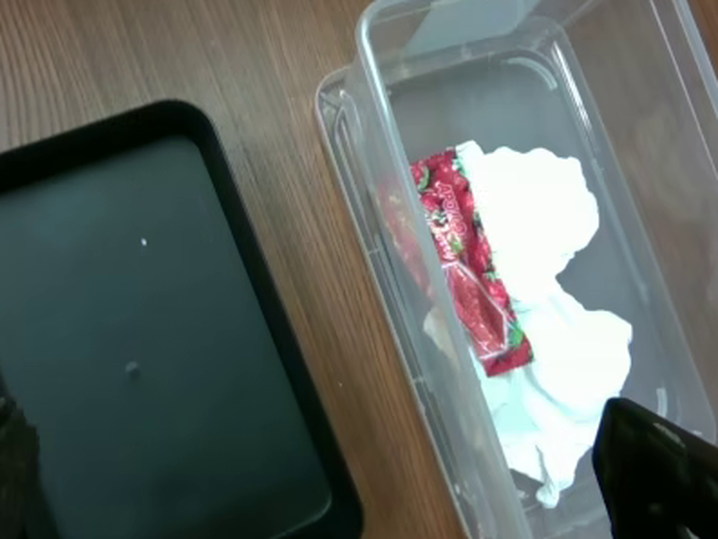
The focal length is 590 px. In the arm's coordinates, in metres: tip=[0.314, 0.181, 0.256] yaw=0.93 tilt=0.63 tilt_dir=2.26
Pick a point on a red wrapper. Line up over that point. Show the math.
Red wrapper: pixel (481, 299)
Going straight down, the gripper lands at: (238, 342)
Offset right in the image: about 0.140 m
Offset up in the image: about 0.027 m
Image right, in the arm's axes = (cos(yaw), sin(yaw)) = (cos(0.93), sin(0.93)) = (0.598, 0.802)
Image up, in the arm's axes = (-sin(yaw), cos(yaw)) = (-0.802, 0.598)
Move = offset right * image right + offset up * image up = 0.140 * (0.598, 0.802) + 0.027 * (-0.802, 0.598) = (0.062, 0.128) m
Target = tip + move = (0.314, 0.181) + (0.062, 0.128) = (0.376, 0.309) m
Length of the move = sqrt(0.062^2 + 0.128^2) = 0.142 m
Lined up already (within 0.02 m)? 0.142 >= 0.02, so no
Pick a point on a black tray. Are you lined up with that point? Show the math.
Black tray: pixel (80, 286)
Going straight down, the gripper lands at: (238, 342)
Offset right in the image: about -0.094 m
Offset up in the image: about 0.032 m
Image right, in the arm's axes = (cos(yaw), sin(yaw)) = (cos(0.93), sin(0.93)) = (0.598, 0.802)
Image up, in the arm's axes = (-sin(yaw), cos(yaw)) = (-0.802, 0.598)
Move = offset right * image right + offset up * image up = -0.094 * (0.598, 0.802) + 0.032 * (-0.802, 0.598) = (-0.082, -0.056) m
Target = tip + move = (0.314, 0.181) + (-0.082, -0.056) = (0.232, 0.125) m
Length of the move = sqrt((-0.082)^2 + (-0.056)^2) = 0.099 m
Lined up (within 0.02 m)? 0.099 >= 0.02, so no
